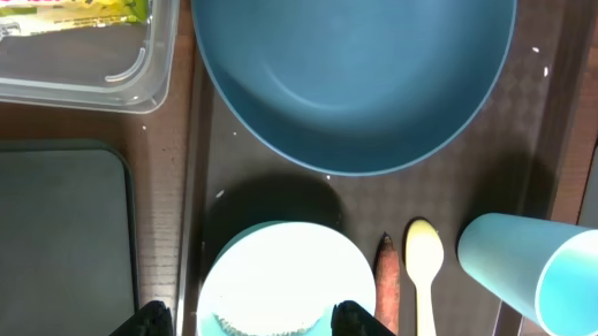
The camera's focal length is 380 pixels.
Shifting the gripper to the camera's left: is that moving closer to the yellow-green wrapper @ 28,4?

yes

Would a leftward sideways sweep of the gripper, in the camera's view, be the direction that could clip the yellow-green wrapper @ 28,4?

yes

